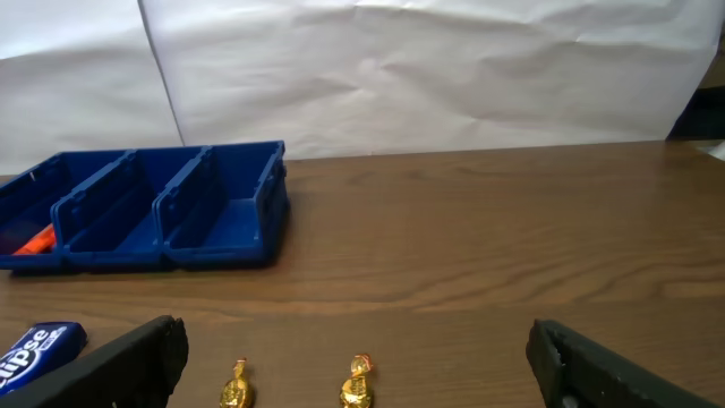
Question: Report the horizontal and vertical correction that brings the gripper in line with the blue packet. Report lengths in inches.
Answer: 9.4 in to the left, 6.0 in down

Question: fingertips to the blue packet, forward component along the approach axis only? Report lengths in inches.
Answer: 4.6 in

